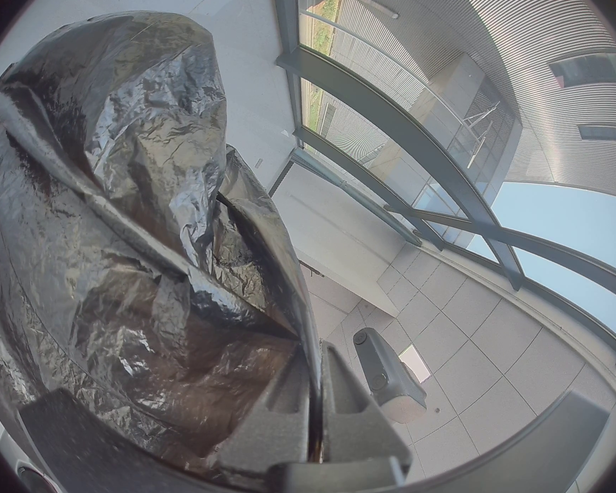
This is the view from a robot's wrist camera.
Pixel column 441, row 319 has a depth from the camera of 2137 millimeters.
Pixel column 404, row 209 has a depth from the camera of 2349 millimeters.
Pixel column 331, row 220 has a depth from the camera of 3438 millimeters.
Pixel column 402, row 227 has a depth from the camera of 3283 millimeters.
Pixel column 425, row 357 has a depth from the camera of 2009 millimeters.
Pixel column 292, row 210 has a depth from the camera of 3338 millimeters.
